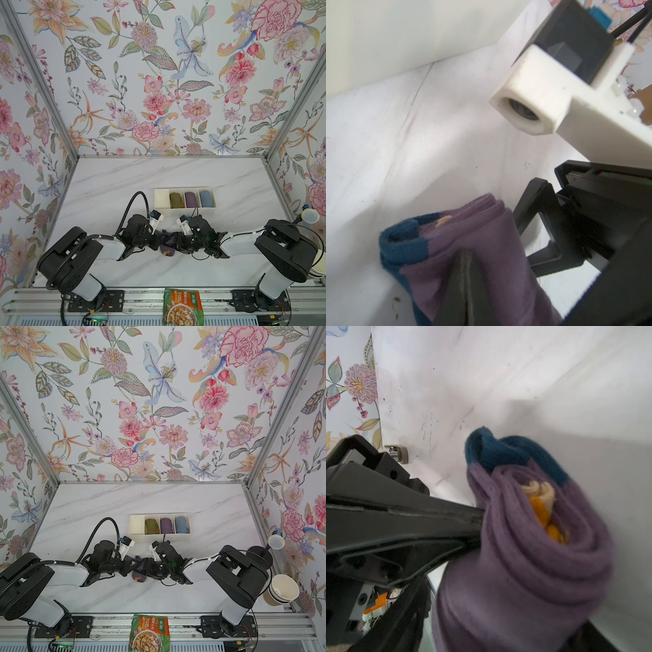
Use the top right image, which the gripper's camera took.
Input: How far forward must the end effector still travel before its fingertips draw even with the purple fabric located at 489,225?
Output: 11 mm
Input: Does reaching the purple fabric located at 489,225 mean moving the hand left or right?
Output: right
